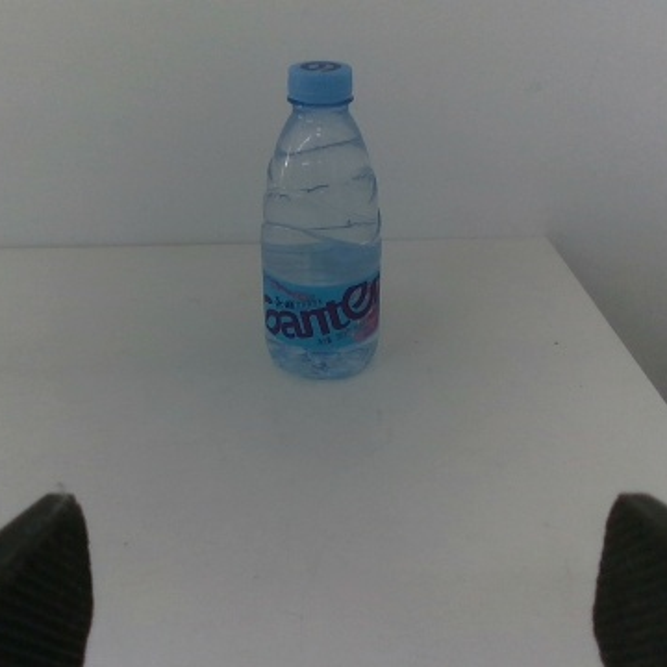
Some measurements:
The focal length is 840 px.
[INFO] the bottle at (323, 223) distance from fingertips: 0.311 metres
